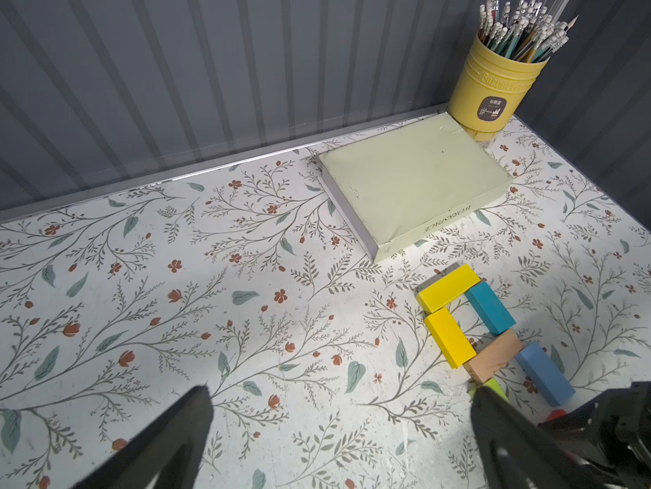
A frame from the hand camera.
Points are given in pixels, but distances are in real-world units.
The spot at column 169, row 267 and the spot at column 455, row 292 are 37.0 centimetres apart.
Looking at the spot at column 172, row 437 and the spot at column 455, row 292, the camera sits closer to the spot at column 172, row 437.
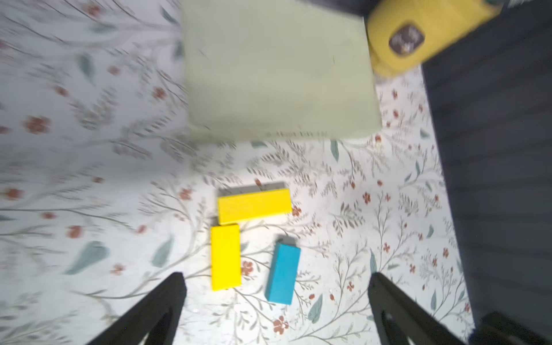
The spot at column 179, row 74 and the spot at column 89, row 38 are 9.0 centimetres apart.
Looking at the spot at column 179, row 74 and the spot at column 446, row 263, the camera sits closer to the spot at column 179, row 74.
